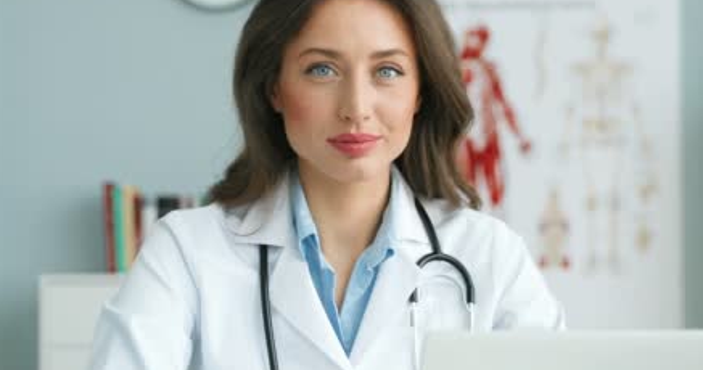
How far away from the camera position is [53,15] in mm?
4042

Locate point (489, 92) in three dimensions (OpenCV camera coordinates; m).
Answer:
(0.38, -0.26, 3.87)

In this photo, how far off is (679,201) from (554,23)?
1.96ft

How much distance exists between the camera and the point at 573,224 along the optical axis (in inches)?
151

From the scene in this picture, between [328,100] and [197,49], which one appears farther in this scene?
[197,49]

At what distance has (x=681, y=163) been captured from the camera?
150 inches

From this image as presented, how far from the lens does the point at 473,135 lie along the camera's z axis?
3.86 m

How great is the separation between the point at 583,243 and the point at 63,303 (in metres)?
1.40

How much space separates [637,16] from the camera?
3829 millimetres

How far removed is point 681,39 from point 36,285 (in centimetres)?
194

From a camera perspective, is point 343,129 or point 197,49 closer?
point 343,129

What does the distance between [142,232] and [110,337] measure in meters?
2.23

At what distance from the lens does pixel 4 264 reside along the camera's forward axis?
402 centimetres

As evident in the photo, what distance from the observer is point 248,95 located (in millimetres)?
1764

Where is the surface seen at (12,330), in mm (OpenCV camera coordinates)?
(-966, 414, 3968)

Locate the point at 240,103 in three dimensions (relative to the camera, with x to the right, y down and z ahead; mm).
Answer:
(-142, -104, 1786)

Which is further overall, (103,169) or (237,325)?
(103,169)

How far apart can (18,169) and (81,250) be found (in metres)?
0.30

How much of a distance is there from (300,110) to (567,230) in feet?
7.47

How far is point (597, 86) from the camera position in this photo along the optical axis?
3.85 metres

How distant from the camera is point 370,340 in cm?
167
